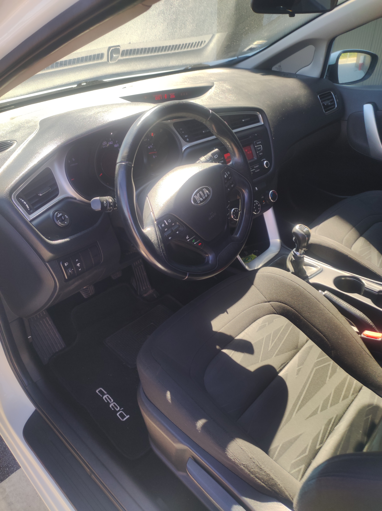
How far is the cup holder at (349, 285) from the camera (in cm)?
81.7
